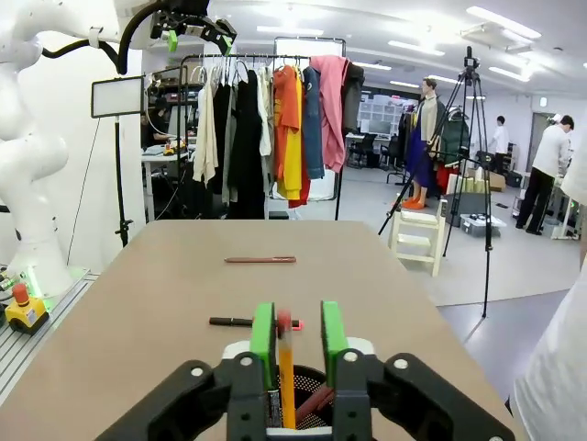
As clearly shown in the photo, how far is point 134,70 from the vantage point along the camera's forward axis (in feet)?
5.124

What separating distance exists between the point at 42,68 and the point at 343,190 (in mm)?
4343

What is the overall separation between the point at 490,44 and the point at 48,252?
534.2 cm

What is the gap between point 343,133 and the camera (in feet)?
6.374

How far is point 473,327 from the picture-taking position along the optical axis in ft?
6.311

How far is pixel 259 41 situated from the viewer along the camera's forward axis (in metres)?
5.384

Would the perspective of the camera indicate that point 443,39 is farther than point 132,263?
Yes

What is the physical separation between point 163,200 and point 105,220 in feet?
6.301

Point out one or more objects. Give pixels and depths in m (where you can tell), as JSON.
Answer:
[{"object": "orange pencil", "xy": [287, 377]}, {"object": "tripod", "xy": [470, 66], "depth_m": 1.876}, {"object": "clothes rack", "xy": [276, 139], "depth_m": 1.792}]

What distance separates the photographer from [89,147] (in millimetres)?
1424

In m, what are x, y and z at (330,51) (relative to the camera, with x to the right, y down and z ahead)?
(0.471, -2.320, 3.892)

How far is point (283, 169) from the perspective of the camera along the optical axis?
1800 millimetres

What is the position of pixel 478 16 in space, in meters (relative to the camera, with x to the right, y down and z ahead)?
(2.200, -2.556, 2.966)

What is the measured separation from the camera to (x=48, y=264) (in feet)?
2.155

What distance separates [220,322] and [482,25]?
4501mm

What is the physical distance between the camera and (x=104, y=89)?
90.4cm

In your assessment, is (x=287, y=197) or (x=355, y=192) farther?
(x=355, y=192)

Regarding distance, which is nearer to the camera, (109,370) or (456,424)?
(456,424)
